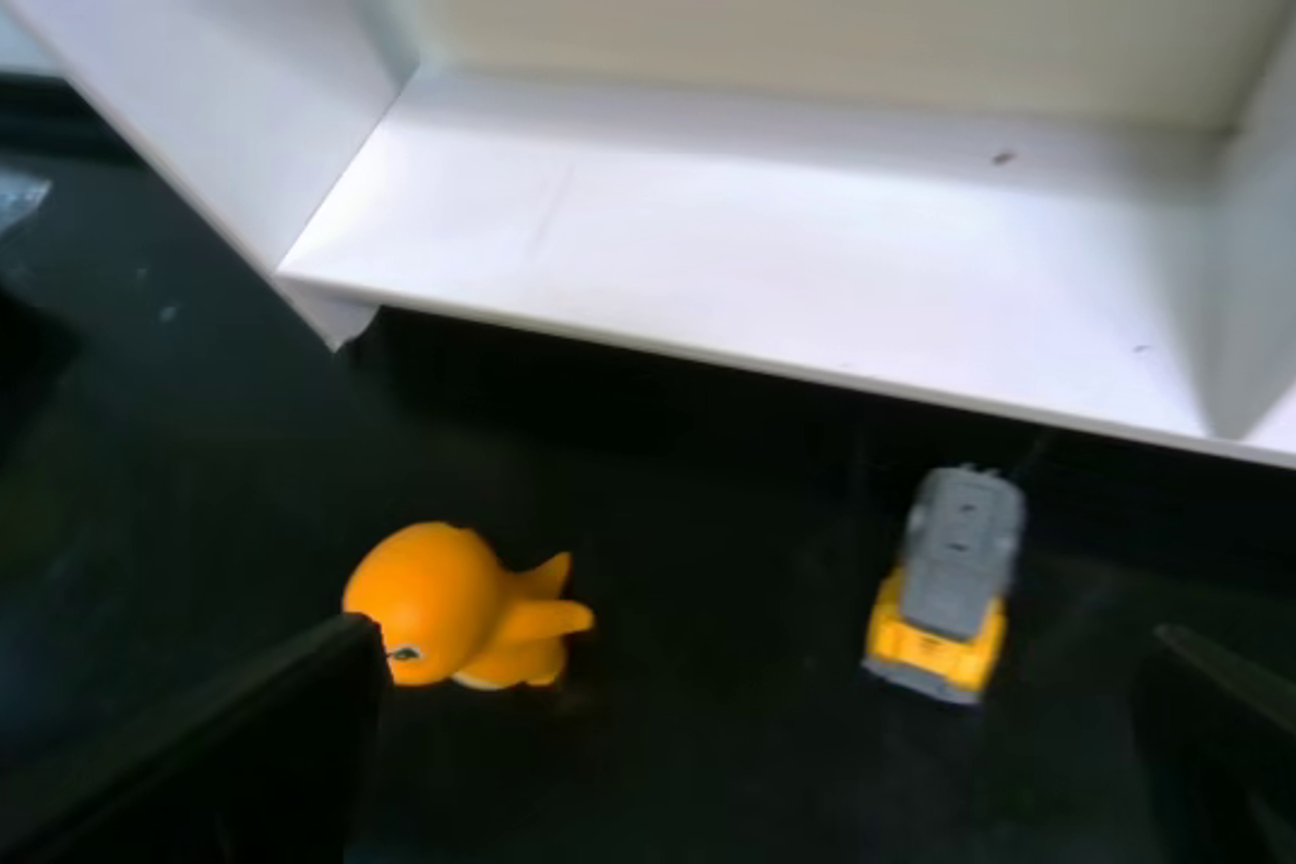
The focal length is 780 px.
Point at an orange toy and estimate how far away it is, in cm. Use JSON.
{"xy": [474, 620], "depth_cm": 33.0}
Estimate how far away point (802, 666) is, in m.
0.408
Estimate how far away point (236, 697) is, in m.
0.075
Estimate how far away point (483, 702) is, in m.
0.420
